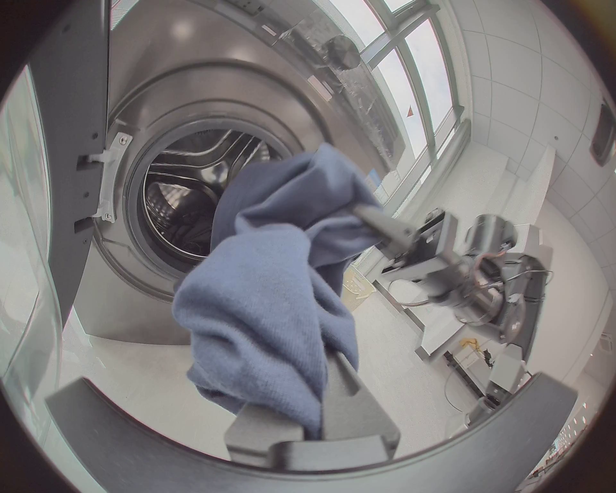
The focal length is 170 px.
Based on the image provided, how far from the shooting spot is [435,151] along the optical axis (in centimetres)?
165.4

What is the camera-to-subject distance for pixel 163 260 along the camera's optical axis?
9.65 inches

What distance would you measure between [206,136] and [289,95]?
0.319m

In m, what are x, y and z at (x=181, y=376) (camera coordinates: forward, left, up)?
(0.322, 0.359, -0.373)

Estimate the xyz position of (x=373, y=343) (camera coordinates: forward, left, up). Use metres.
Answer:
(1.089, -0.495, -0.735)

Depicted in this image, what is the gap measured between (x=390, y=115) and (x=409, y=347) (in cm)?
190.6

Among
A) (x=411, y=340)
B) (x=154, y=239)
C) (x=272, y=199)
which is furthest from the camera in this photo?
(x=411, y=340)

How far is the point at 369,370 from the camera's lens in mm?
807

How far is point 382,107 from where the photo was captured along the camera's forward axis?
25.6 centimetres

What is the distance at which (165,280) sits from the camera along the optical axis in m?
0.260

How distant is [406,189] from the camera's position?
70.98 inches

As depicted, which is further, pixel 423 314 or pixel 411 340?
pixel 423 314

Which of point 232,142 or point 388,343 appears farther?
point 388,343

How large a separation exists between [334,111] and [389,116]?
15.3 centimetres

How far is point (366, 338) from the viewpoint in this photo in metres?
1.097

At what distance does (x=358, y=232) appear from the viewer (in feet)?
0.504

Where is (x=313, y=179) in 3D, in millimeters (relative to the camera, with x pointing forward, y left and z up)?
(139, -5, 57)

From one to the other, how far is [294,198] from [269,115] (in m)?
0.157

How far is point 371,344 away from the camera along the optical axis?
3.485 feet

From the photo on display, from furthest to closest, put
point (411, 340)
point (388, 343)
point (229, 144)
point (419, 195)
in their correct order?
1. point (419, 195)
2. point (411, 340)
3. point (388, 343)
4. point (229, 144)

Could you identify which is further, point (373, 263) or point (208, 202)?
point (373, 263)

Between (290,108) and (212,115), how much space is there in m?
0.110

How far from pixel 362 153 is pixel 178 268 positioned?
43.5 cm
